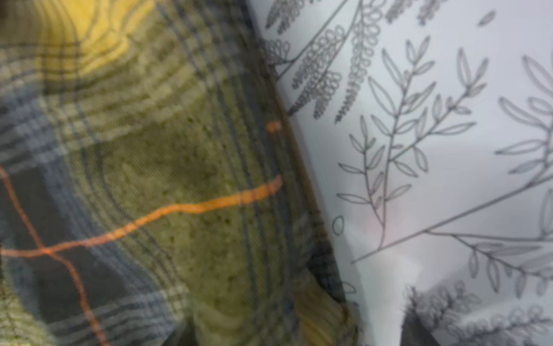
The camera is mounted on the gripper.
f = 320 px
pixel (51, 100) range from camera (millimetres) ... 77
pixel (132, 20) depth value (millimetres) ... 67
measured depth of pixel (213, 300) (millimetres) ... 77
pixel (447, 9) depth (from camera) (millimetres) ... 62
distance from camera to pixel (123, 98) (millimetres) ... 75
d(pixel (51, 100), pixel (123, 98)) (millimetres) ... 17
Distance (pixel (205, 316), pixel (435, 37)) (millimetres) ... 78
